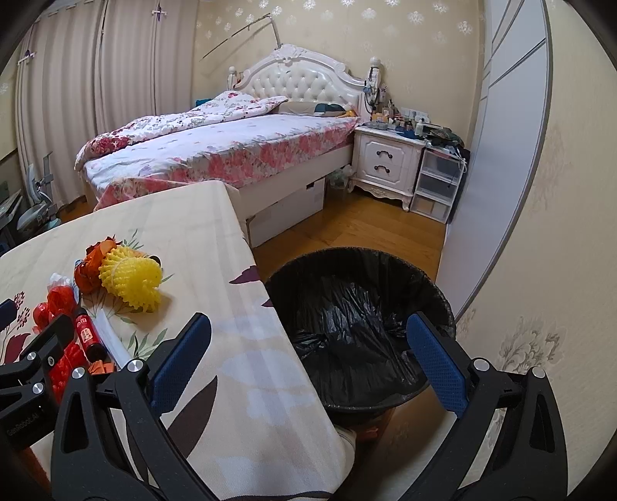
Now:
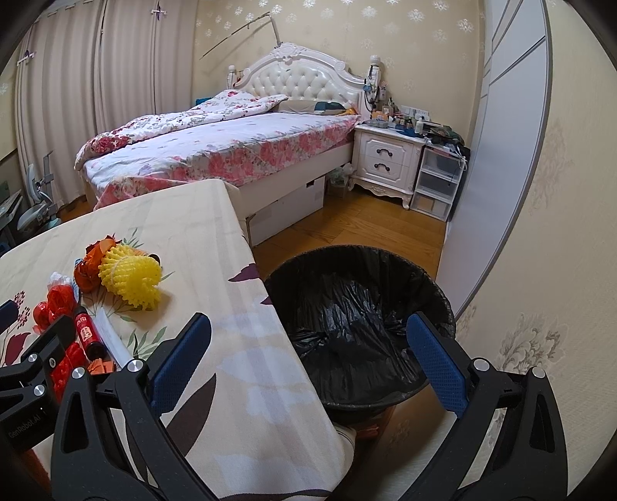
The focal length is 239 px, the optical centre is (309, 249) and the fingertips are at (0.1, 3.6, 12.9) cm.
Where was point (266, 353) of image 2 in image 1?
[266, 355]
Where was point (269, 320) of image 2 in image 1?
[269, 323]
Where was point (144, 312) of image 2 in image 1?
[145, 314]
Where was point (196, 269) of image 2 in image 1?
[197, 271]
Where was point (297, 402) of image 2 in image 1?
[297, 404]
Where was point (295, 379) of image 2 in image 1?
[296, 382]
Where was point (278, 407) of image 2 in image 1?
[278, 409]
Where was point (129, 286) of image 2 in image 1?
[129, 288]
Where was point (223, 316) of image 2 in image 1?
[223, 319]
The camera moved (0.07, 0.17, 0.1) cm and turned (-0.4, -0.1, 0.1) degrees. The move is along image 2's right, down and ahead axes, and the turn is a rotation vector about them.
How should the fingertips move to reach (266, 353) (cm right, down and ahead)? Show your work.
Same point in image 1: (266, 355)
Lens distortion: small
Corrected for the turn = (266, 355) rotated by (0.4, 0.1, -0.1) degrees = (267, 353)
Parallax in x = 267 - 266 = 1 px, too small to triangulate
Depth ~ 17.1 cm
Right of the camera ~ -3.4 cm
Down from the camera ~ 8.1 cm
From the fingertips = (right, down, depth) - fingertips = (-3.4, 8.1, 17.1) - (0.1, 3.6, 12.9) = (-3.5, 4.5, 4.2) cm
If I closed now, would that point be between the fingertips? no
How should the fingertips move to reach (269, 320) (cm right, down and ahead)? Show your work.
Same point in image 1: (269, 323)
Lens distortion: small
Corrected for the turn = (269, 323) rotated by (0.4, 0.1, -0.1) degrees = (270, 321)
Parallax in x = 270 - 269 = 1 px, too small to triangulate
Depth ~ 19.6 cm
Right of the camera ~ -3.5 cm
Down from the camera ~ 6.1 cm
From the fingertips = (right, down, depth) - fingertips = (-3.5, 6.1, 19.6) - (0.1, 3.6, 12.9) = (-3.6, 2.5, 6.7) cm
If I closed now, would that point be between the fingertips? no
